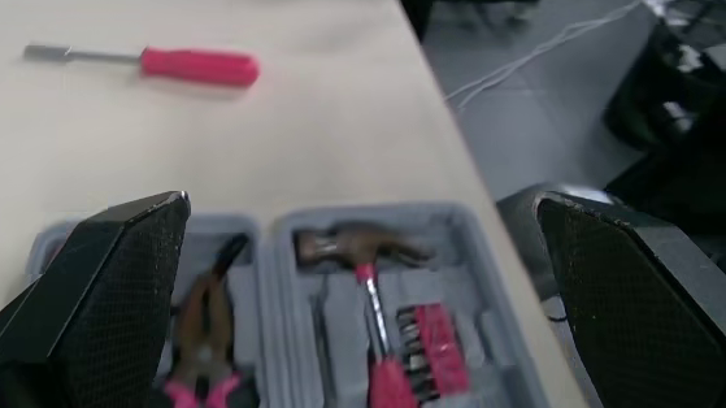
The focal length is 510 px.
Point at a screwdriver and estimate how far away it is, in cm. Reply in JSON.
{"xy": [192, 65], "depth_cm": 37.4}
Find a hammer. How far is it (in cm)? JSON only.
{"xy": [355, 244], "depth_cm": 28.6}
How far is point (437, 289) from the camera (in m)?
0.278
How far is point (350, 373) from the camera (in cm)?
24.5
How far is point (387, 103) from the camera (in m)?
0.395
